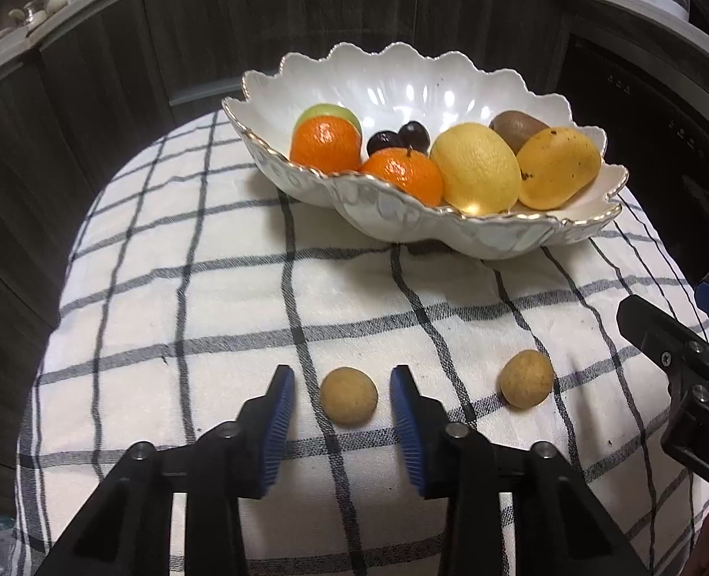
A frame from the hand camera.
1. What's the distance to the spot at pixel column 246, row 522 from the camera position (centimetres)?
Roughly 8.9cm from the viewpoint.
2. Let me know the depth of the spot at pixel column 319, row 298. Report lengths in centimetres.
The depth is 15.2cm.
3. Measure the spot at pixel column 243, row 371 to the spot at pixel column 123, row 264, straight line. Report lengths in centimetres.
Around 12.3cm, point to point.
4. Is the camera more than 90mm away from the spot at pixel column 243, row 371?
Yep.
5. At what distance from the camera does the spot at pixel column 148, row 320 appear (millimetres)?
Around 140mm.
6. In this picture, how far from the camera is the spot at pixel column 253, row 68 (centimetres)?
Maybe 53.3cm.
